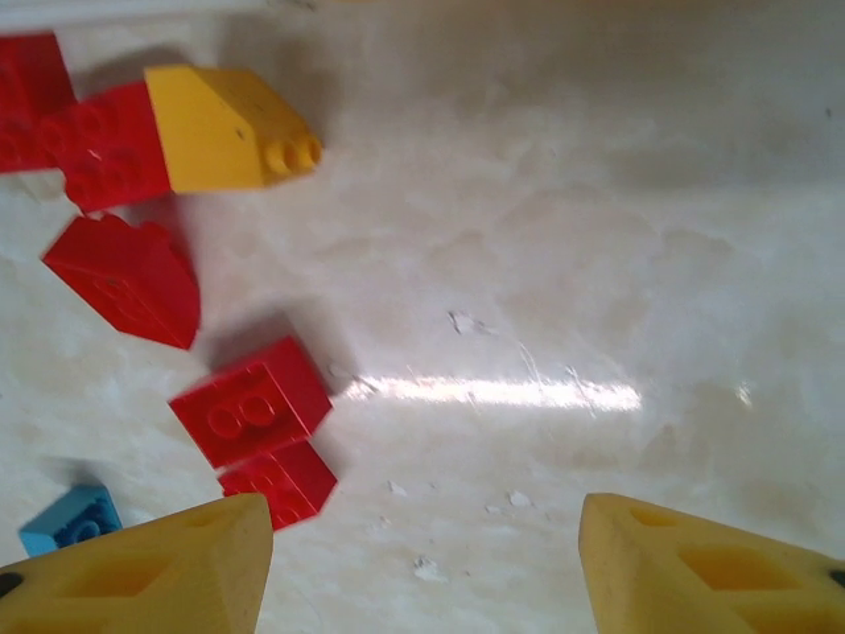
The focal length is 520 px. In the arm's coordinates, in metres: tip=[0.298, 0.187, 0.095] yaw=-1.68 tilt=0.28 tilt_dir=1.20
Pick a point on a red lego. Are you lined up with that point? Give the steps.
Red lego: pixel (127, 270)
Where the gripper would land: (494, 335)
Error right in the picture: about -0.108 m
Error up in the picture: about 0.023 m
Picture right, in the arm's axes = (cos(yaw), sin(yaw)) = (cos(-1.68), sin(-1.68)) = (-0.109, -0.994)
Picture up, in the arm's axes = (-sin(yaw), cos(yaw)) = (0.994, -0.109)
Move = error right * picture right + error up * picture up = -0.108 * (-0.109, -0.994) + 0.023 * (0.994, -0.109) = (0.035, 0.105) m
New position = tip + move = (0.298, 0.187) + (0.035, 0.105) = (0.333, 0.292) m
Length of the move = sqrt(0.035^2 + 0.105^2) = 0.111 m
Lined up (within 0.02 m)? 0.111 >= 0.02, so no
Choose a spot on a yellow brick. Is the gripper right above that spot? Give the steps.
Yellow brick: pixel (230, 135)
Where the gripper would land: (494, 335)
Error right in the picture: about -0.066 m
Error up in the picture: about 0.063 m
Picture right, in the arm's axes = (cos(yaw), sin(yaw)) = (cos(-1.68), sin(-1.68)) = (-0.109, -0.994)
Picture up, in the arm's axes = (-sin(yaw), cos(yaw)) = (0.994, -0.109)
Move = error right * picture right + error up * picture up = -0.066 * (-0.109, -0.994) + 0.063 * (0.994, -0.109) = (0.070, 0.059) m
New position = tip + move = (0.298, 0.187) + (0.070, 0.059) = (0.368, 0.246) m
Length of the move = sqrt(0.070^2 + 0.059^2) = 0.092 m
Lined up (within 0.02 m)? 0.092 >= 0.02, so no
